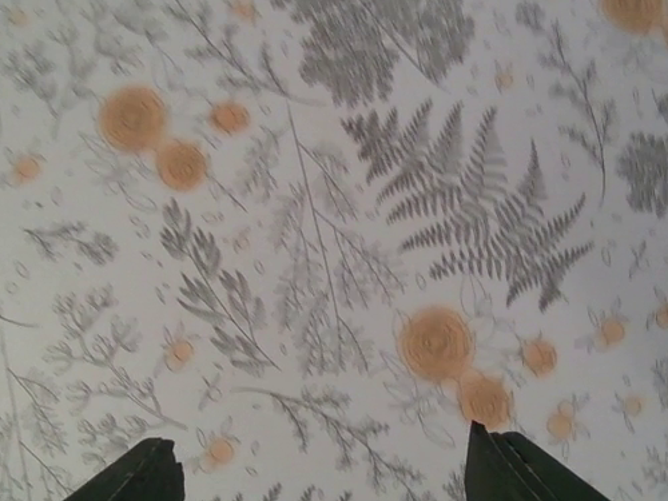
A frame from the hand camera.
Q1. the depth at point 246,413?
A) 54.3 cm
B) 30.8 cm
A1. B

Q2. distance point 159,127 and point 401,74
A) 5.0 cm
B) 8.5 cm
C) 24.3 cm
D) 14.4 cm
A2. D

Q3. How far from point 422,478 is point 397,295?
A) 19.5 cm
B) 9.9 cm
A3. B

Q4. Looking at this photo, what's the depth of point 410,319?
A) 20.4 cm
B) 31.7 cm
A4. B

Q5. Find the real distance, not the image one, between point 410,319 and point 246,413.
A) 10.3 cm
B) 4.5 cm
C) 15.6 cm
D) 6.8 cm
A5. A

